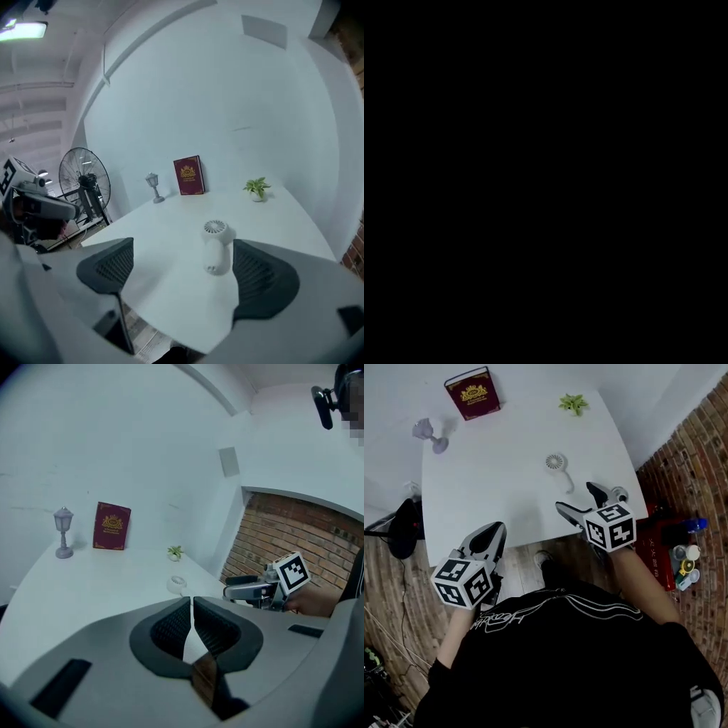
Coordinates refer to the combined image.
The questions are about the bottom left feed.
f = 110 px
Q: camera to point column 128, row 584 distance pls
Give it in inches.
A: Its depth is about 13.4 in.
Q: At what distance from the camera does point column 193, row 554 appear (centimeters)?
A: About 91.5 cm.
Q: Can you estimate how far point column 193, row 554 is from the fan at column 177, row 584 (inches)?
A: roughly 22.5 in
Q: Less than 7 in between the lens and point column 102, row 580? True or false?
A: False
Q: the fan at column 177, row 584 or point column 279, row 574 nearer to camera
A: Point column 279, row 574 is the nearer one.
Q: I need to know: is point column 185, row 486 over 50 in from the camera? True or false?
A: False
